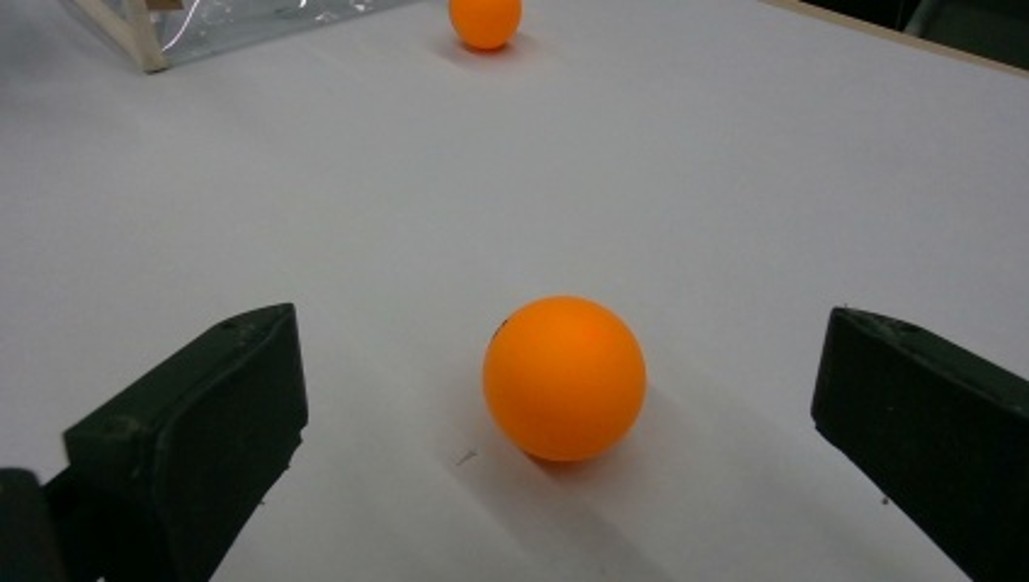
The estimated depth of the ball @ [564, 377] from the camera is 0.11 m.
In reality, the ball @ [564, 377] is 0.04 m wide.
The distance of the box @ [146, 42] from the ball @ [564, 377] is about 0.28 m.
